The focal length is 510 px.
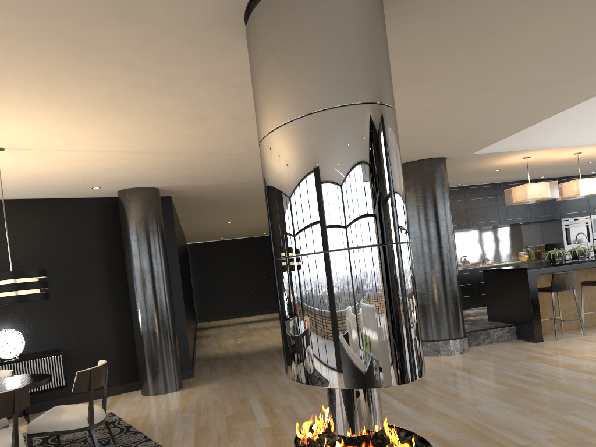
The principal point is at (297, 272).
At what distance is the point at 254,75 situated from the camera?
252 cm

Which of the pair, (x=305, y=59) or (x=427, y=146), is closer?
(x=305, y=59)

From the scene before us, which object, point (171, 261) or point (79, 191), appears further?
point (171, 261)

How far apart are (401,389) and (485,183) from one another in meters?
6.48

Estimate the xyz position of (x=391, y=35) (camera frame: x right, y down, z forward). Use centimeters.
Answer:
(55, -140, 304)

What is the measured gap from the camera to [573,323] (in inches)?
317

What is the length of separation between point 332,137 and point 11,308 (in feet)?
19.0

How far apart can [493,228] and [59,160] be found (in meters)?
9.22

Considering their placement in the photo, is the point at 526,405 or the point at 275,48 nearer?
the point at 275,48

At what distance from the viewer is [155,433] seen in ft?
16.4

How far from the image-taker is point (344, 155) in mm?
2139

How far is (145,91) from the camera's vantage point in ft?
11.4

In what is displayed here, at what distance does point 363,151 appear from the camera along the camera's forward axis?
2.13 m

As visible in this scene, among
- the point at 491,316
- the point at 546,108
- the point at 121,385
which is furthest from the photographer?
the point at 491,316

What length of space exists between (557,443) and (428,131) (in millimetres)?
3345

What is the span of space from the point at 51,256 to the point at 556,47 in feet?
20.0

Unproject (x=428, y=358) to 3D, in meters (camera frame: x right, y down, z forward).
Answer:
(1.79, 1.18, 7.05)

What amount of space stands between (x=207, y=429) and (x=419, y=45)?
3.76 meters

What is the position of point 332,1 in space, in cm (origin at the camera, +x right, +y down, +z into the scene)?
(14, -113, 213)

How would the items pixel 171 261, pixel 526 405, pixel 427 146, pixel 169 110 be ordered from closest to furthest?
pixel 169 110 < pixel 526 405 < pixel 427 146 < pixel 171 261

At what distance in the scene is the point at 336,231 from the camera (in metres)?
2.17

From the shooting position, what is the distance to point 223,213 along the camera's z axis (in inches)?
411

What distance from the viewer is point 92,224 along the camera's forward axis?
7.03 metres
